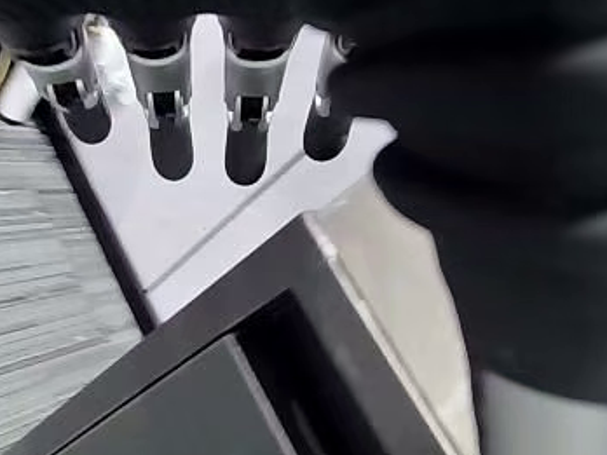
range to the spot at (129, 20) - 7.3 cm.
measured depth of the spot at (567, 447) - 8.2 cm.
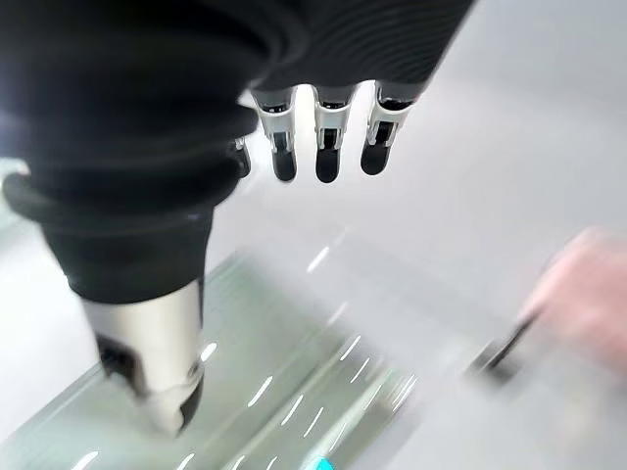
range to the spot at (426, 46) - 10.4 cm.
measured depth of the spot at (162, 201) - 7.1 cm.
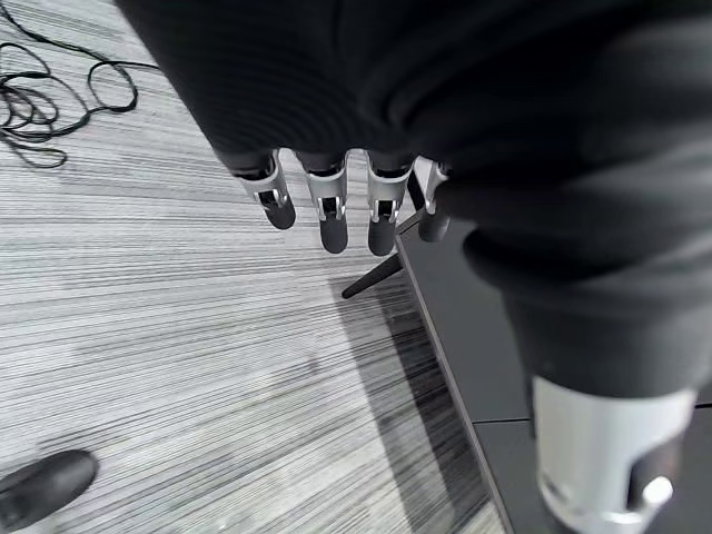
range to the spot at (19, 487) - 39.6 cm.
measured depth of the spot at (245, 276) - 68.9 cm.
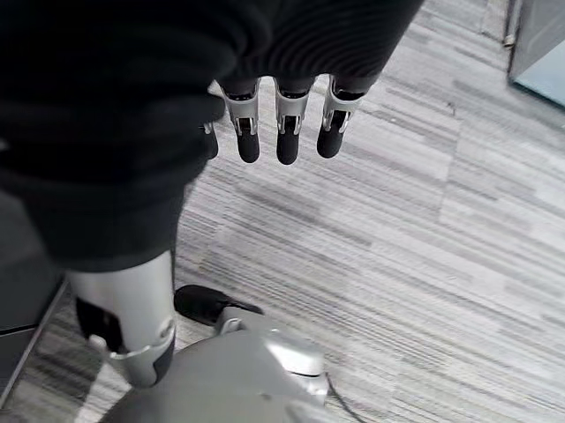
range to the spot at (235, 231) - 58.8 cm.
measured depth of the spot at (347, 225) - 61.7 cm.
